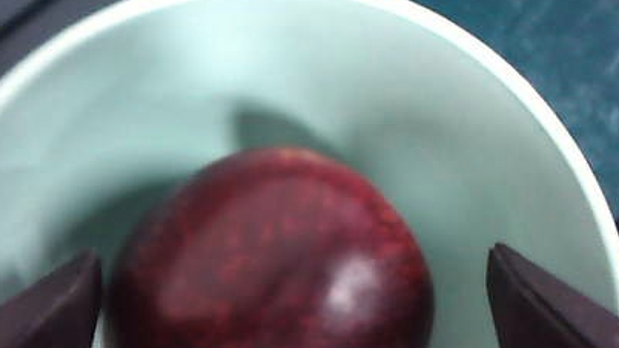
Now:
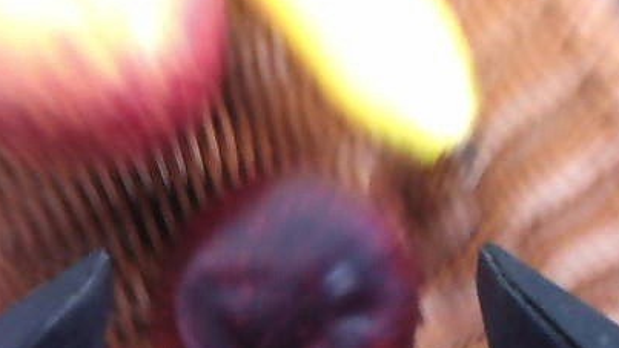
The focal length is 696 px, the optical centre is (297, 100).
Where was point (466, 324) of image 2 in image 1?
out of view
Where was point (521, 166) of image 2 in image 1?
out of view
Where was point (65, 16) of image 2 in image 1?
out of view
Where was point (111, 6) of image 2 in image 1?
out of view
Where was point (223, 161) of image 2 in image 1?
out of view
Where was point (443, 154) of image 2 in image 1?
out of view
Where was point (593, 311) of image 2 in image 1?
on the gripper
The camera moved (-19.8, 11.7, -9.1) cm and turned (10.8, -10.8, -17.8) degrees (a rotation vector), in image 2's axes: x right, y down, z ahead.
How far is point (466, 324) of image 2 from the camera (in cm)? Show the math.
Same point in image 1: out of view, so can't triangulate
Depth: about 19.8 cm
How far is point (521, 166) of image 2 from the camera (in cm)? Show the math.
Same point in image 1: out of view, so can't triangulate
Depth: about 19.0 cm
